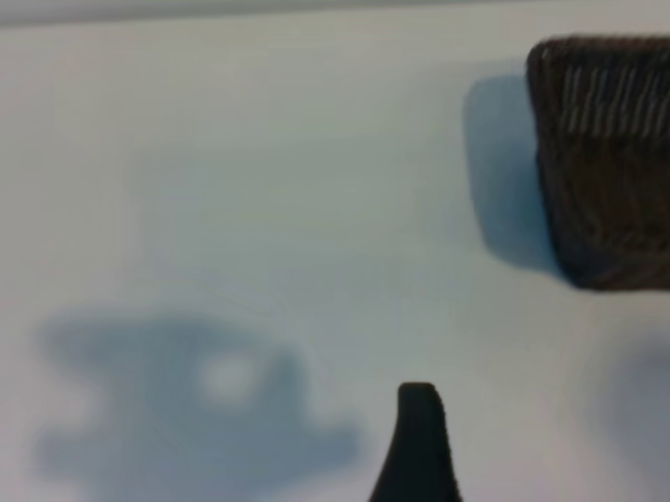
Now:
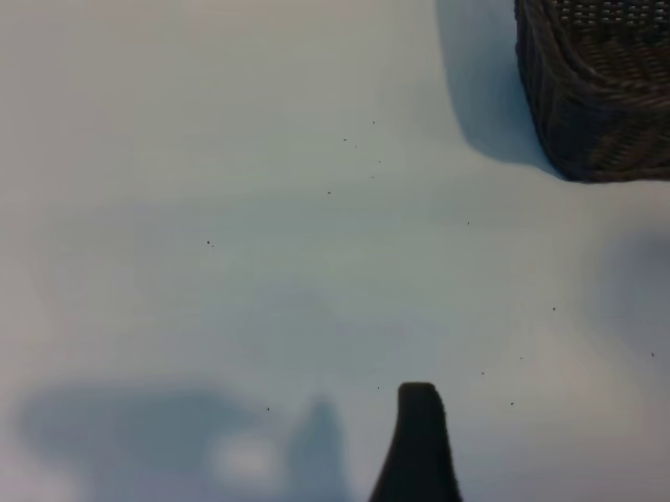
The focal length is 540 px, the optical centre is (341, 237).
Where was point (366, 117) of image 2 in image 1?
[394, 220]
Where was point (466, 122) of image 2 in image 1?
[486, 226]
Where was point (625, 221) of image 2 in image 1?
[627, 332]
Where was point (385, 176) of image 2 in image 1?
[409, 280]
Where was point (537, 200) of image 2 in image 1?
[547, 308]
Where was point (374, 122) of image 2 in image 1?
[401, 225]
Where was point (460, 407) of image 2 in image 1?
out of view
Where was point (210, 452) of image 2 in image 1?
out of view
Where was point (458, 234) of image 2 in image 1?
[472, 342]
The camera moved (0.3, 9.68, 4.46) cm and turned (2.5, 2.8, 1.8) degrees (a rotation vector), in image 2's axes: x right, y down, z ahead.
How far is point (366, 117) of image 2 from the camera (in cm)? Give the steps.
Same point in image 1: (394, 220)
Lens distortion: small
Without the rotation = (394, 220) rotated by (-2.5, -2.8, -1.8) degrees = (367, 242)
Disparity in y = 242 − 117 = 125 px
Pixels from centre = 242 − 237 = 5 px
Depth = (focal length × move down − pixels from centre × move ahead) ÷ disparity = (540 × 9.68 − 5 × 4.46) ÷ 125 = (5227.2 − 22.3) ÷ 125 = 5204.9 ÷ 125 = 41.6 cm
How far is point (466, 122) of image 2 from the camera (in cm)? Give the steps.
Same point in image 1: (486, 226)
Lens distortion: small
Without the rotation = (486, 226) rotated by (-2.5, -2.8, -1.8) degrees = (458, 245)
Disparity in y = 245 − 122 = 123 px
Pixels from centre = 245 − 237 = 8 px
Depth = (focal length × move down − pixels from centre × move ahead) ÷ disparity = (540 × 9.68 − 8 × 4.46) ÷ 123 = (5227.2 − 35.68) ÷ 123 = 5191.52 ÷ 123 = 42.2 cm
